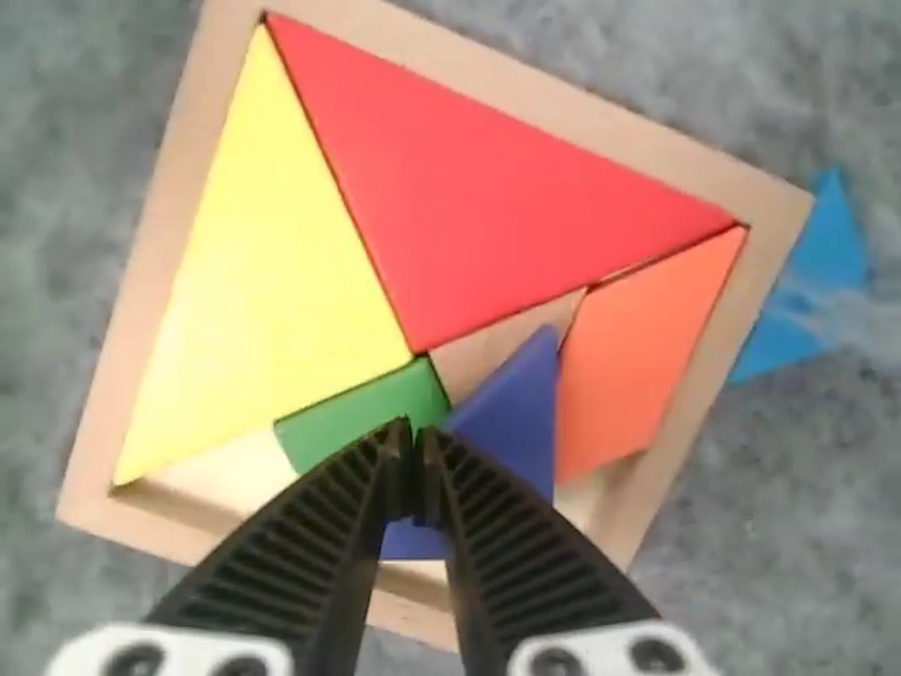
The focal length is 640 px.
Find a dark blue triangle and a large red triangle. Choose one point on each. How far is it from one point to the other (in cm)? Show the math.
Dark blue triangle: pixel (507, 409), depth ≈ 12.0 cm
Large red triangle: pixel (465, 196), depth ≈ 12.4 cm
Difference across the image ≈ 4.2 cm
Depth difference = 12.4 - 12.0 = 0.4 cm
Distance = √(difference across the image² + depth difference²) = √(4.2² + 0.4²) = 4.2 cm
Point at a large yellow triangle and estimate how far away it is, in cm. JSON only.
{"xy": [269, 282], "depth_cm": 12.7}
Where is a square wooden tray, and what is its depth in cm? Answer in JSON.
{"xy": [138, 317], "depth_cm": 12.9}
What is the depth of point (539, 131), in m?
0.123
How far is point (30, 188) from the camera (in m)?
0.132
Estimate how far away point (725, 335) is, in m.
0.132
